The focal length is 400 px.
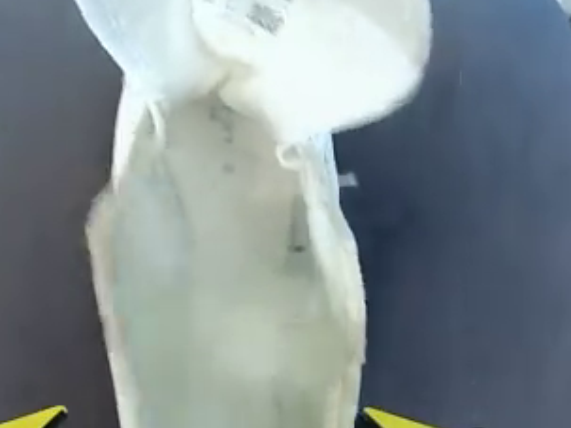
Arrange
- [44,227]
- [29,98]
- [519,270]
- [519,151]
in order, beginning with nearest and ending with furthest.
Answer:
1. [44,227]
2. [29,98]
3. [519,270]
4. [519,151]

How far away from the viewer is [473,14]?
30.5 cm

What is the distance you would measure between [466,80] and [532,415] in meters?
0.244

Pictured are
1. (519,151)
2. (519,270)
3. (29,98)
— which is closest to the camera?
(29,98)

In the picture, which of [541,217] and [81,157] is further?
[541,217]

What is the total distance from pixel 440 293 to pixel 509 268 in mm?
62

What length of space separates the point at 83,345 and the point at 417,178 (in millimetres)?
215

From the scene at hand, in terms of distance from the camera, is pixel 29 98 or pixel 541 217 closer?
pixel 29 98

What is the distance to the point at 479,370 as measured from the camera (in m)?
0.213

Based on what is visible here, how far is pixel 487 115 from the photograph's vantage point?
0.268 meters

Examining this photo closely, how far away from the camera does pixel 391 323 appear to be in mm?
211

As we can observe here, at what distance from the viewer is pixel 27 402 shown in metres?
0.162

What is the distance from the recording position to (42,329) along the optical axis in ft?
0.576

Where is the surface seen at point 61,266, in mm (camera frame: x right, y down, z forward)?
(-119, 26, 187)

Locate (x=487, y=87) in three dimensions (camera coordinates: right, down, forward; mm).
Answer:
(162, -103, 278)

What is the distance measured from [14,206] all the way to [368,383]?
0.736ft

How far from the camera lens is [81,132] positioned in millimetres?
211

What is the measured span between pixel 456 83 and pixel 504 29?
12.1 centimetres

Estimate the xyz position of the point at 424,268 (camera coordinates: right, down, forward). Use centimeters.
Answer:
(8.3, 3.0, 22.3)

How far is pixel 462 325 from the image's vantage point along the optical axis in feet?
0.717

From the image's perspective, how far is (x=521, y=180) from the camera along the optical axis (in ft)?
0.848

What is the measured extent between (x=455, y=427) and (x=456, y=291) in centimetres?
8.2

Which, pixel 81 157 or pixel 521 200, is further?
pixel 521 200
